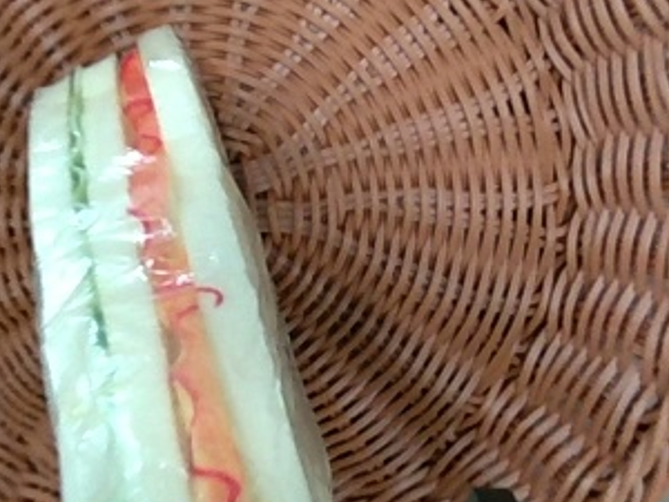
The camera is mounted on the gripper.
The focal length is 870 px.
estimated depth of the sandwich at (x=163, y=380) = 183 millimetres
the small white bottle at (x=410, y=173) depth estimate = not found
